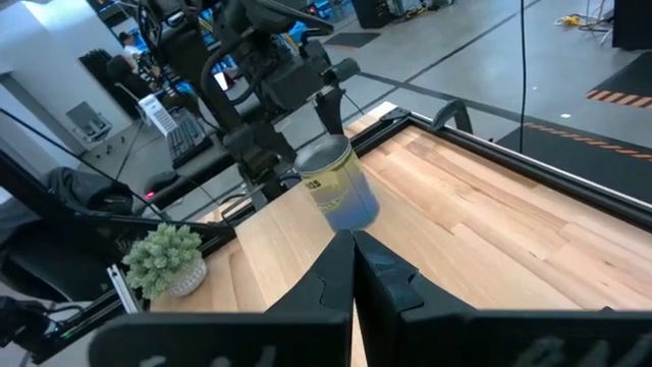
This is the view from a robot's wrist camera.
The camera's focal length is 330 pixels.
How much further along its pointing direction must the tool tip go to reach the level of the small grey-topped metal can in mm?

roughly 231 millimetres

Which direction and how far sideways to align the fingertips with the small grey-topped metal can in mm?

7 millimetres to the left

